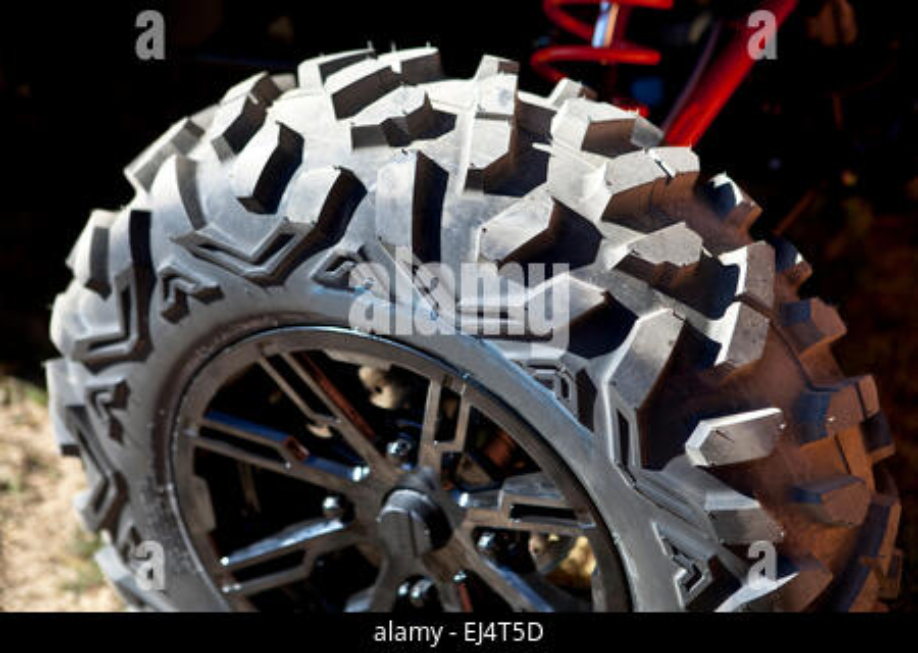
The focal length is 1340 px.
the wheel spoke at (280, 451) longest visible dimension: 14.2 cm
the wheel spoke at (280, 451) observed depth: 108.2 cm
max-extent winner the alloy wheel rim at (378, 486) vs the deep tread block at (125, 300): The alloy wheel rim
